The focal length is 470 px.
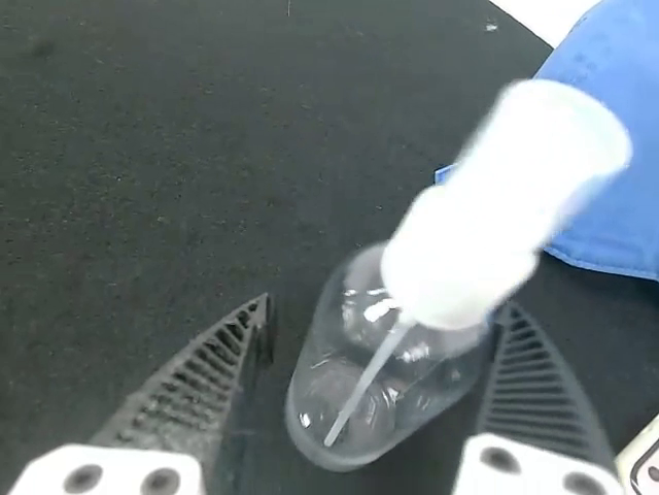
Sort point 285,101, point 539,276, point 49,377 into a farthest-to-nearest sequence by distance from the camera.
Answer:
point 285,101
point 539,276
point 49,377

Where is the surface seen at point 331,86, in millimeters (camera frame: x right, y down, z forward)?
(4, -84, 254)

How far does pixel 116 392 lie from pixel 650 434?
0.629ft

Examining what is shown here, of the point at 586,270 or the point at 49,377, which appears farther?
the point at 586,270

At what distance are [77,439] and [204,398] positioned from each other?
91mm

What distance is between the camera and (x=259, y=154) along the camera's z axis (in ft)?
0.737

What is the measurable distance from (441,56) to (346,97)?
7.1 centimetres

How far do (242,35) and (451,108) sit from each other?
0.125 m

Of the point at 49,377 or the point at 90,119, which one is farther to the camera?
the point at 90,119

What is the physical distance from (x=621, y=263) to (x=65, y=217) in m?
0.233

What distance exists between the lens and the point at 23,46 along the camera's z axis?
0.243 metres

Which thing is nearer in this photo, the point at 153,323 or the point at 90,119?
the point at 153,323

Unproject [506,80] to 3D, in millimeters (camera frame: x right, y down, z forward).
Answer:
(105, -93, 272)

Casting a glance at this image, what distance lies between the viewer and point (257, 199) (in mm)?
211

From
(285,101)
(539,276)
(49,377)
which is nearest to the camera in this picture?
(49,377)

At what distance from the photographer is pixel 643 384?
187 millimetres

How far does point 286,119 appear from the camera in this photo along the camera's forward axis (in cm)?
23.8

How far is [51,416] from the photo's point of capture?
0.157 meters

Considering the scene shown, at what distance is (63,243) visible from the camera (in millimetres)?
189

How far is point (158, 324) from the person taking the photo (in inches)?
6.95

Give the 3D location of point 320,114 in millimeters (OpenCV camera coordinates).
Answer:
(-2, -66, 243)

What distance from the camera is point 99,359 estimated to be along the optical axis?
16.8 cm

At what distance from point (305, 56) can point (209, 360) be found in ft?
0.685
